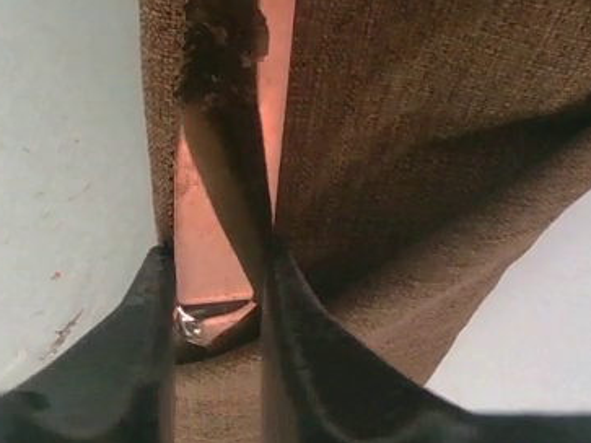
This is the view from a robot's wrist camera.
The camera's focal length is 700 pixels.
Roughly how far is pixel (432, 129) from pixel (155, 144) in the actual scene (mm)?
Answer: ~54 millimeters.
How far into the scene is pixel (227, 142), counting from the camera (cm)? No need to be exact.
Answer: ~13 centimeters.
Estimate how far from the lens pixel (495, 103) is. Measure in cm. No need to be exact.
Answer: ~13 centimeters.
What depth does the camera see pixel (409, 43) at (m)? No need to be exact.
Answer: ~0.12 meters.
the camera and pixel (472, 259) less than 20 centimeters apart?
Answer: Yes.
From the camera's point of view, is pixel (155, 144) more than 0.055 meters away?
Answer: Yes.
